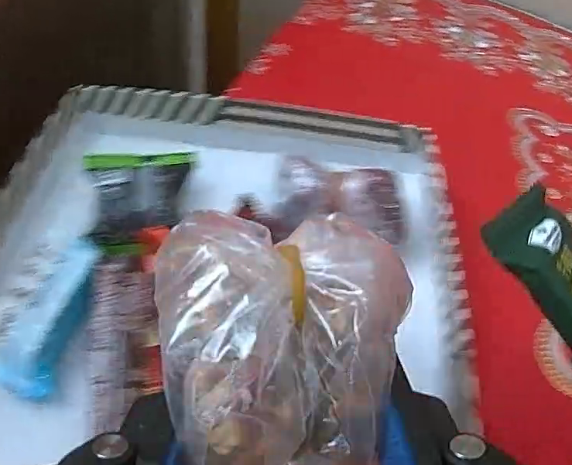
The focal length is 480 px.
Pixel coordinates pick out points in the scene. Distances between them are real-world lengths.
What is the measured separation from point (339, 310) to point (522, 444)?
0.164m

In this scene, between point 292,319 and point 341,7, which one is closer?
point 292,319

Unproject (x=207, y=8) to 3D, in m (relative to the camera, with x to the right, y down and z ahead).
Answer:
(-0.117, -0.335, 0.648)

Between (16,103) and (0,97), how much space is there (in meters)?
0.025

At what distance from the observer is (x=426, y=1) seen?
1.760 feet

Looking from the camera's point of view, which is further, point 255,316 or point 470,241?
point 470,241

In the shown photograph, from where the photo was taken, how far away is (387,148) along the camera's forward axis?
0.285 meters

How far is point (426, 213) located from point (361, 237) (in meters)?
0.167

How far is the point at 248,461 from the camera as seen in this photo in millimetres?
80

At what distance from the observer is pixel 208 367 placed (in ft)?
0.270

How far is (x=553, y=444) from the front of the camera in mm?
189

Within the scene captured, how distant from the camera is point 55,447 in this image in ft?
0.539

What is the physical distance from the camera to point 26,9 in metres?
0.341

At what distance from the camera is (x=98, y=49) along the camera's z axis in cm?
48.3

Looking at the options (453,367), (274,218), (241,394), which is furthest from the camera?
(274,218)

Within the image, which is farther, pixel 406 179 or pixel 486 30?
pixel 486 30

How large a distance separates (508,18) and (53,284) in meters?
0.627

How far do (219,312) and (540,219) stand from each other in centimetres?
10.7

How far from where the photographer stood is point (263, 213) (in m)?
0.249

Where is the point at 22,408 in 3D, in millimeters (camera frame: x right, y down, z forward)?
(-114, 76, 172)

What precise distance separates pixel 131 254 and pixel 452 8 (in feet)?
1.722

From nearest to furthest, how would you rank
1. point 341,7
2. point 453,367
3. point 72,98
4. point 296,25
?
point 453,367
point 72,98
point 296,25
point 341,7

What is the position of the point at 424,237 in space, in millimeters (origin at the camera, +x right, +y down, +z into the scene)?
(75, 3, 251)
